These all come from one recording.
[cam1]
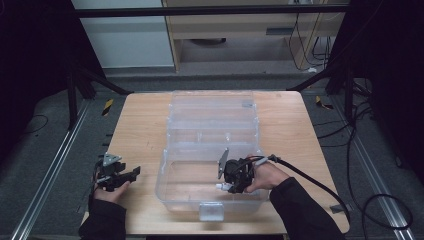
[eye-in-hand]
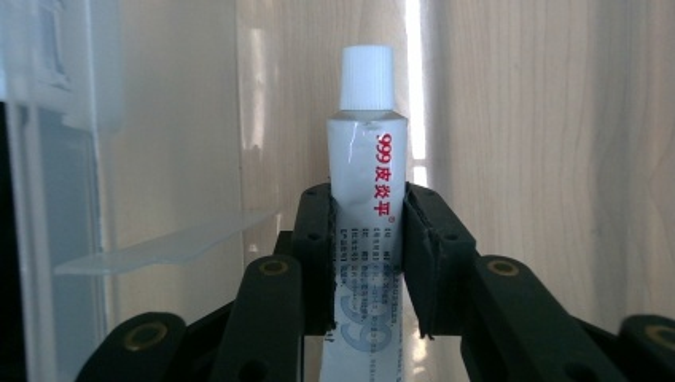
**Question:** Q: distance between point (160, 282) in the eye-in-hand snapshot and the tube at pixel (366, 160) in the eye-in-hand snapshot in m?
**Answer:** 0.127

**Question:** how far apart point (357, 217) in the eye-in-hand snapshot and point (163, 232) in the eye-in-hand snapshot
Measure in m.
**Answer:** 0.111

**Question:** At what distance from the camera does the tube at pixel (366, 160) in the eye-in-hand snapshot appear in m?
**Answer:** 0.087

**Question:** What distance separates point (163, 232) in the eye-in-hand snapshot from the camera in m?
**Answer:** 0.159

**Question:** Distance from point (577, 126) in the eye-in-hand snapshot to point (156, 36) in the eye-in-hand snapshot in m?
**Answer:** 0.194

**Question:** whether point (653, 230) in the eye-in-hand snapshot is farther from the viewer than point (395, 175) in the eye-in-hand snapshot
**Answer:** yes

